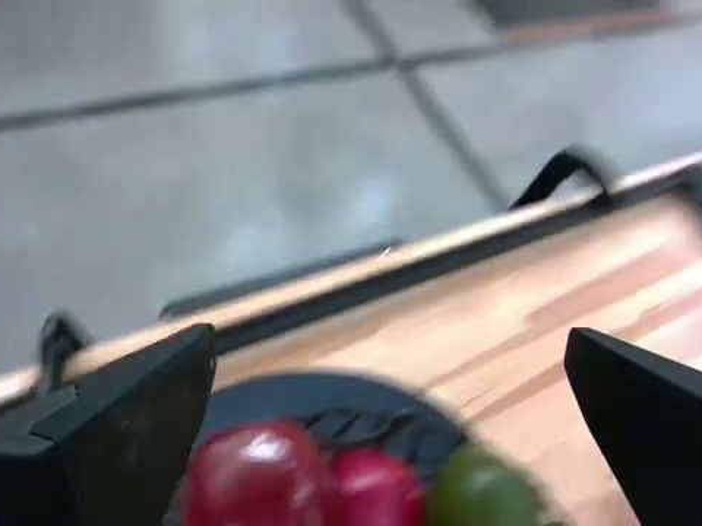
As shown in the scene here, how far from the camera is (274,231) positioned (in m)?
1.51

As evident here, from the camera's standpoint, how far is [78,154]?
60.56 inches

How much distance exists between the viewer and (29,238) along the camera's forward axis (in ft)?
4.44

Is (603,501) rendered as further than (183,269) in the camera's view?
No

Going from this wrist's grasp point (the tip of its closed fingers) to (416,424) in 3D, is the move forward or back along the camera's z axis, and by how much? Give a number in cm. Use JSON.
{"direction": "forward", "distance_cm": 28.5}

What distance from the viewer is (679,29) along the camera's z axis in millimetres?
2764

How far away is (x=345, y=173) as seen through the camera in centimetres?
169.6

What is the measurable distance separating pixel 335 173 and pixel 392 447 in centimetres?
139.2

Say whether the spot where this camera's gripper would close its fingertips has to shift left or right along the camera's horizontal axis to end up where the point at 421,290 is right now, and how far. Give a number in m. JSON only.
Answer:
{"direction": "right", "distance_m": 0.059}

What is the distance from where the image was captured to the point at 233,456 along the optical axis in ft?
0.83

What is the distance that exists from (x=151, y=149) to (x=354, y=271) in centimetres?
138.1

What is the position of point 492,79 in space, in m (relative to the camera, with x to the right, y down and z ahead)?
(0.647, -0.842, 2.160)

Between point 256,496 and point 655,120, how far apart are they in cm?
261.4

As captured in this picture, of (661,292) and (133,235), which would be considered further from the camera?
(133,235)

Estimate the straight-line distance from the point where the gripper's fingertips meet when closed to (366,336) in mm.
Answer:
329

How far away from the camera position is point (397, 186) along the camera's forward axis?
170.3cm

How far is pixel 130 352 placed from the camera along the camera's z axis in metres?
0.38

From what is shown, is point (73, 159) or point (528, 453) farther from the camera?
point (73, 159)

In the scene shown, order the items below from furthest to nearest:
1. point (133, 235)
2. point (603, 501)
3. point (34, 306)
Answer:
point (133, 235), point (34, 306), point (603, 501)

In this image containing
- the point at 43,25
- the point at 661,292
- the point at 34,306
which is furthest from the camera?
the point at 43,25

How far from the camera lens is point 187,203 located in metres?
1.51

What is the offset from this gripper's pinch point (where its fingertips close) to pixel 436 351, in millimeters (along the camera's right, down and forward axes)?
(68, 62, 330)

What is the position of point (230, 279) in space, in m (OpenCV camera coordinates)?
(-0.353, 0.049, 1.393)

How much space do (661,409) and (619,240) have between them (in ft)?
1.80

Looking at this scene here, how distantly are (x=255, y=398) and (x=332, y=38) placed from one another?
6.727ft

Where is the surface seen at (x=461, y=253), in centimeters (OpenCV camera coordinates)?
(11.5, -1.0, 49.2)
